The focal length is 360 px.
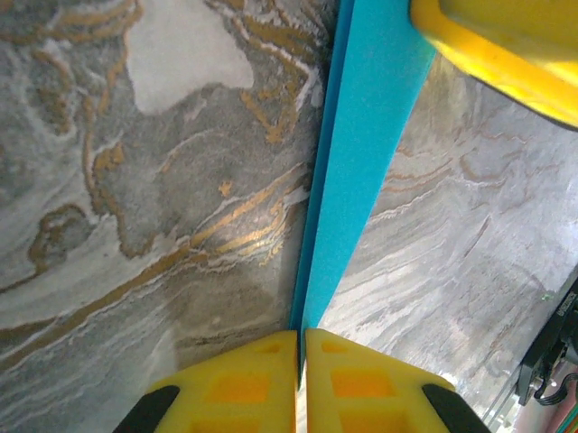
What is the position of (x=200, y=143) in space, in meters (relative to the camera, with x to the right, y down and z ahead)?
(-0.016, -0.013, 0.061)

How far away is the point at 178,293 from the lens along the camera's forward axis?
6.7cm

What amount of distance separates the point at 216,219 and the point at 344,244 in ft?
0.130

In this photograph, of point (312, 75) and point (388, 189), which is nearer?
point (312, 75)

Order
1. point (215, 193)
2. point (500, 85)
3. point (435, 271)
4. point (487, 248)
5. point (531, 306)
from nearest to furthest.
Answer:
point (215, 193), point (500, 85), point (435, 271), point (487, 248), point (531, 306)

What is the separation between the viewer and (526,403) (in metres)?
0.368

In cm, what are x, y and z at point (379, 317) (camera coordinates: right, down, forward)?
(3.0, 3.5, 12.1)

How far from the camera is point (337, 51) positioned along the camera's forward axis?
74 millimetres

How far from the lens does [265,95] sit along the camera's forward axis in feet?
0.220

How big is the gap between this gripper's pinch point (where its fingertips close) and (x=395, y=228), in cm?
4.7

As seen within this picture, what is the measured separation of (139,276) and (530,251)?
248mm

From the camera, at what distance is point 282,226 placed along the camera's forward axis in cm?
8.0

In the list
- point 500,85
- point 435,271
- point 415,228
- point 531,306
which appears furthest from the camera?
point 531,306

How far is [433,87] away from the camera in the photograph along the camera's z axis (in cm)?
10.3

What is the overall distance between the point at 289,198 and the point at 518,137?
0.438 feet

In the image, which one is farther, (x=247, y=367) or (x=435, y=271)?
(x=435, y=271)

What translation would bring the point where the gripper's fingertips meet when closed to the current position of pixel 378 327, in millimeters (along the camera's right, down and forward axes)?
(28, 3, 30)

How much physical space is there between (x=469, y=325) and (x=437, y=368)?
1.24 inches

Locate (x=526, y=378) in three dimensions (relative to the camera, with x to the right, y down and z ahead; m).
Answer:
(0.223, 0.155, 0.336)

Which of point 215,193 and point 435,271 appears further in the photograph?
point 435,271

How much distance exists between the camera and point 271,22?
0.063 meters

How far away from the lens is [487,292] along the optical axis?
194 millimetres

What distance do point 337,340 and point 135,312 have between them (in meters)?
0.044

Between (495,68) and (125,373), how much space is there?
0.100 metres

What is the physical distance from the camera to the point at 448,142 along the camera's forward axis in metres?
0.117

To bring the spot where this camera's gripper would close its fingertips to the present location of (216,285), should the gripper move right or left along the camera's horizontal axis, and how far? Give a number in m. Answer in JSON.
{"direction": "left", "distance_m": 0.017}

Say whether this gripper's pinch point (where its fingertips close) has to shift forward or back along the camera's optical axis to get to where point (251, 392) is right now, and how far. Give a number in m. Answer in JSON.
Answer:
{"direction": "back", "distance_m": 0.023}
